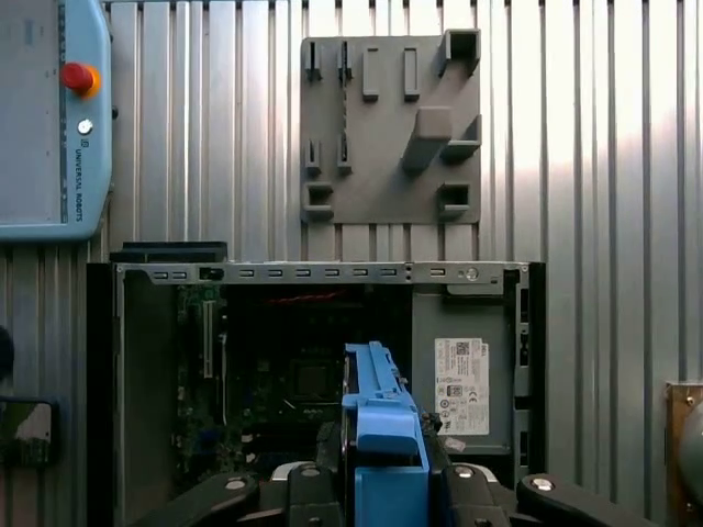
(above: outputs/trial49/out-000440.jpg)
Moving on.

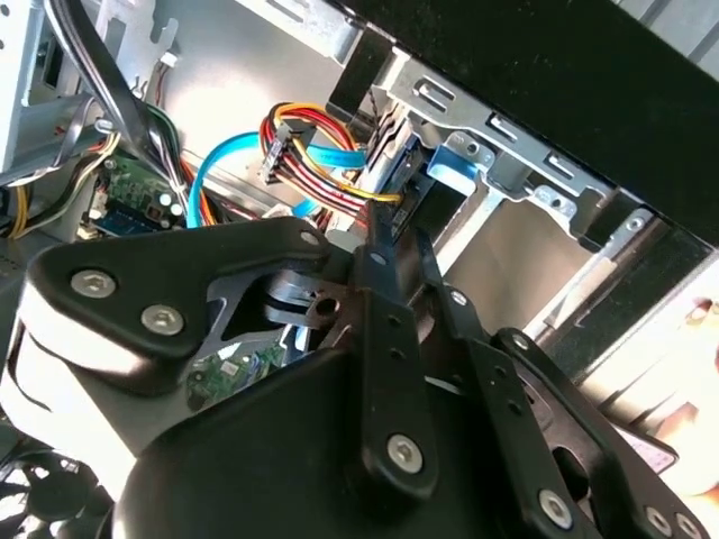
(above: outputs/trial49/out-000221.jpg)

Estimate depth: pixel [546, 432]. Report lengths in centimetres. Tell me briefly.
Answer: Looks like 10.2 cm.
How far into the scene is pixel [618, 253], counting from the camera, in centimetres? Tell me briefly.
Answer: 14.9 cm from the camera.
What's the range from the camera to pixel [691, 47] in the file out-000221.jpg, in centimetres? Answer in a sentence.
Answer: The depth is 26.5 cm.
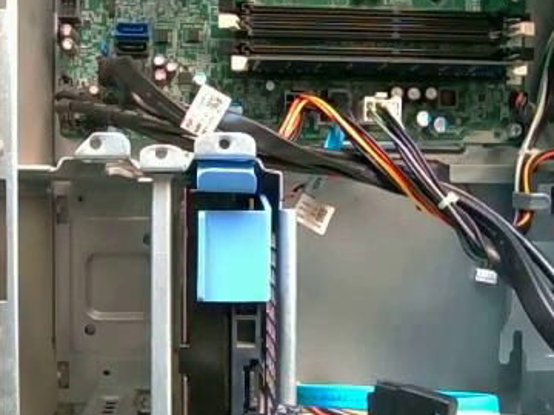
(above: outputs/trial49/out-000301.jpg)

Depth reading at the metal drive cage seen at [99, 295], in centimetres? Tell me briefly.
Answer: Around 31.6 cm.
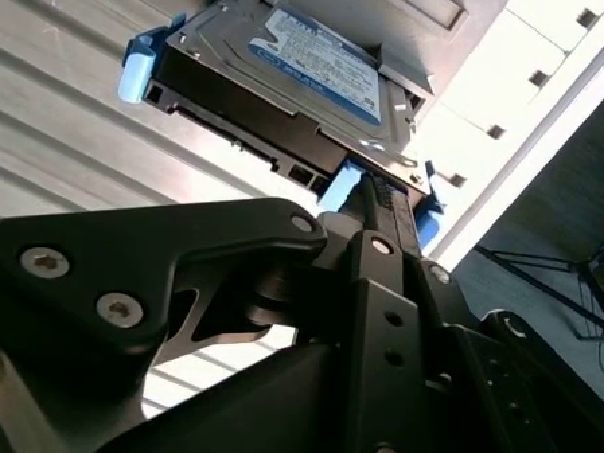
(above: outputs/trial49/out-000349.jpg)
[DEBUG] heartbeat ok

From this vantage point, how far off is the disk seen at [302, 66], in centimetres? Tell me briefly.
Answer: About 21.3 cm from the camera.
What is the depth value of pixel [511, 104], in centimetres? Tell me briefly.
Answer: Close to 31.8 cm.
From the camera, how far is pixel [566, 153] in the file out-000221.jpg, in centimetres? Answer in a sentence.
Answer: Its depth is about 13.1 cm.
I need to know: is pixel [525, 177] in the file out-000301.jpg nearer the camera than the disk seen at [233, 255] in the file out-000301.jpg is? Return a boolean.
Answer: false
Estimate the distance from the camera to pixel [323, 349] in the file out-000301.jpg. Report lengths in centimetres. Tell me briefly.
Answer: Estimated at 34.0 cm.
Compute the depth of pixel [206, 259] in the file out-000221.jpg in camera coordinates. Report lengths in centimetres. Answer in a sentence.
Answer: I'd say 8.7 cm.
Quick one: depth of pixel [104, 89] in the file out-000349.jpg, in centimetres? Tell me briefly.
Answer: Roughly 33.8 cm from the viewpoint.
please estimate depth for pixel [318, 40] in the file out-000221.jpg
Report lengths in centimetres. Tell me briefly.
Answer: Roughly 12.3 cm.
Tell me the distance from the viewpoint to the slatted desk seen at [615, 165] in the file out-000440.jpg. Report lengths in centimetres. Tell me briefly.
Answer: 50.0 cm, roughly.
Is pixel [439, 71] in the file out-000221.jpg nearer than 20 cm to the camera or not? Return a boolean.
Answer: true
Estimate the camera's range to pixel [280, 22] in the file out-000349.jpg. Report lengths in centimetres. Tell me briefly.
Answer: Approximately 24.9 cm.
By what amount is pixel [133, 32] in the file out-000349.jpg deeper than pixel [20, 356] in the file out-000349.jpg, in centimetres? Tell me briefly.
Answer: Looks like 24.6 cm.
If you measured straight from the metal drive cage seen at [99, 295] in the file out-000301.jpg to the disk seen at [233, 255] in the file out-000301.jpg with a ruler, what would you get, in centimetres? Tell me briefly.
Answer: Best guess: 16.9 cm.
